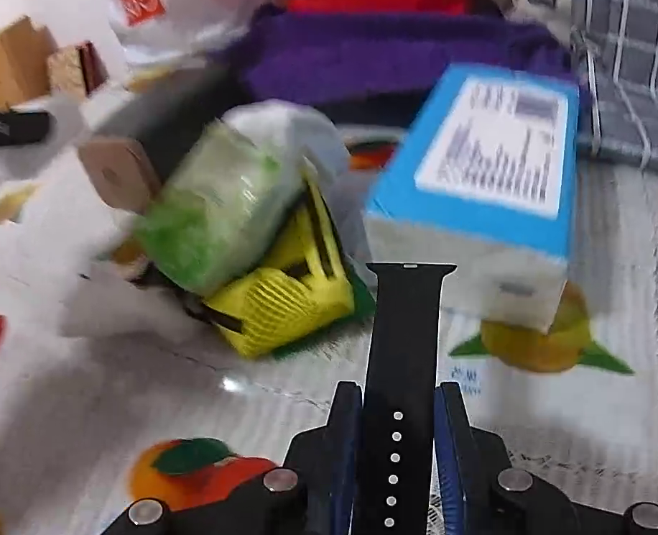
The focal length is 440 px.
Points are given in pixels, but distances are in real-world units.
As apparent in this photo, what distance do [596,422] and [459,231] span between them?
0.102 meters

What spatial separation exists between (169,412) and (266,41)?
441 mm

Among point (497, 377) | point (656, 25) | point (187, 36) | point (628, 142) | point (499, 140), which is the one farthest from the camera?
point (187, 36)

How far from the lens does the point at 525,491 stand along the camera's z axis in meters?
0.066

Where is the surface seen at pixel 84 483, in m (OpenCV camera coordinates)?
(-0.128, 0.105, 0.179)

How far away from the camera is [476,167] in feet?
0.624

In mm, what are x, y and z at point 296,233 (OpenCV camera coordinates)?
(-16, -17, 221)

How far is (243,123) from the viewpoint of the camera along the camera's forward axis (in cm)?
23.7

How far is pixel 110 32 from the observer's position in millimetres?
751

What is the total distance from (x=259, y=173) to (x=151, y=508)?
157 mm

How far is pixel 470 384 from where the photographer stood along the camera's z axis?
180 millimetres

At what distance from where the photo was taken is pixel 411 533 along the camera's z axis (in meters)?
0.091

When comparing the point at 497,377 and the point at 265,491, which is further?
the point at 497,377

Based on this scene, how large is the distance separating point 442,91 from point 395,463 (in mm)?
215

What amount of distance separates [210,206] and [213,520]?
154 millimetres

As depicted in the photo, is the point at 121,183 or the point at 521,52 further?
the point at 521,52

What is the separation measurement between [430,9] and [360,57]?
0.105m

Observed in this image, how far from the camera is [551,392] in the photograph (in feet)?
0.554

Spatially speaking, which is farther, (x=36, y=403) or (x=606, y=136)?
(x=606, y=136)

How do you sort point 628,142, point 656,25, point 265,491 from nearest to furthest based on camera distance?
point 265,491
point 628,142
point 656,25

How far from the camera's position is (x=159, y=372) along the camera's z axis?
0.216 meters

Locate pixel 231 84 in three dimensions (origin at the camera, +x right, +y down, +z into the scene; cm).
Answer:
(-8.2, -14.6, 32.9)

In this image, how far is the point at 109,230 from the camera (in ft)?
1.016
